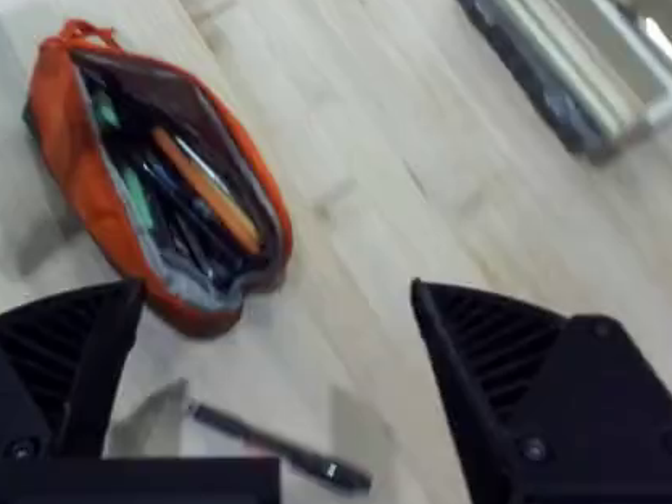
Out of point (656, 29) and point (271, 324), which is closer in? Answer: Point (271, 324) is closer to the camera.
Camera distance of point (223, 39) (cm)? A rough figure will do. Answer: The depth is 48 cm.
Could you estimate how far point (213, 252) is from the camera (cm)? A rough figure will do. Answer: It's roughly 41 cm from the lens.
Please determine how far apart point (271, 324) and point (656, 29) are. In cm, please. A rough figure will do. Answer: ~41 cm
Point (107, 274) or point (387, 45): which one is farther away from the camera? Answer: It's point (387, 45).
What is the depth value of point (176, 319) (cm)? A rough figure will do. Answer: I'd say 41 cm.
